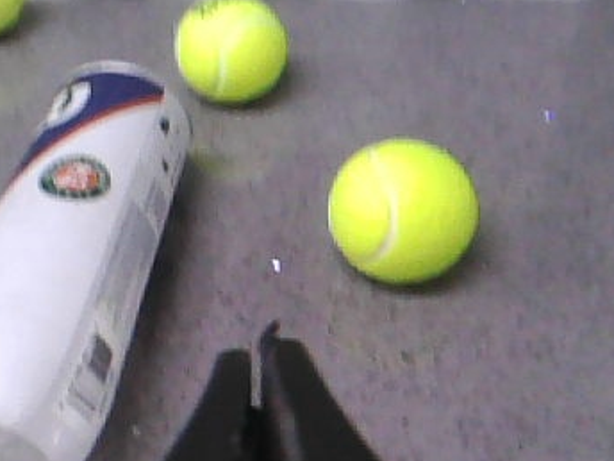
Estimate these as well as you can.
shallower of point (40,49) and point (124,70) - point (124,70)
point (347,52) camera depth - 58.6 cm
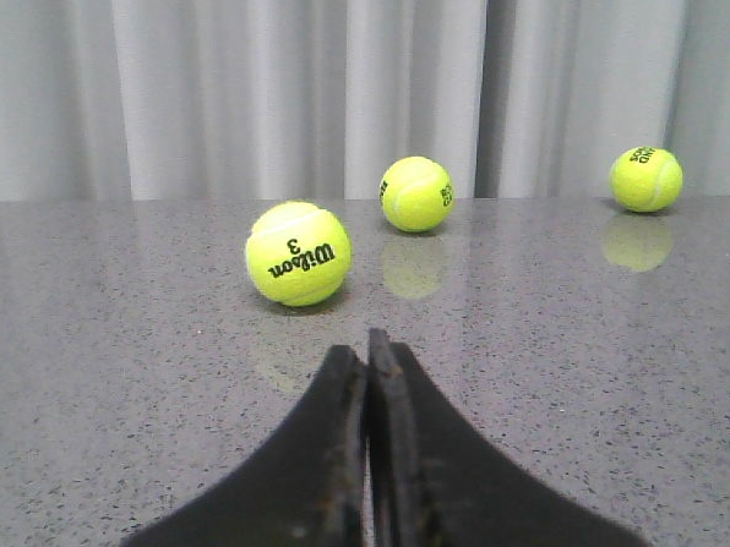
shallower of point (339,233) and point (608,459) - point (608,459)
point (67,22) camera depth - 60.5 cm
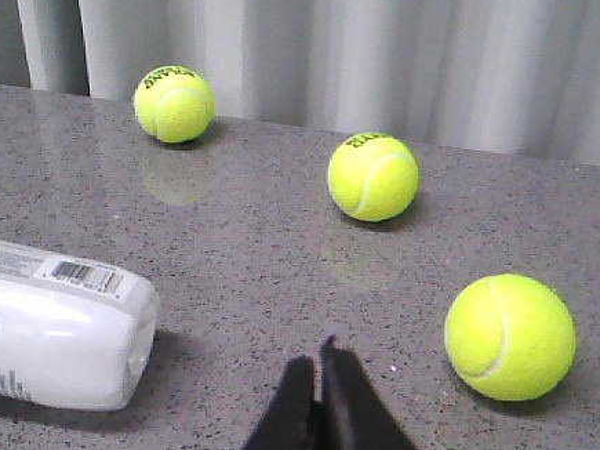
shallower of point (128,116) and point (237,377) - point (237,377)
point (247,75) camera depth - 64.1 cm
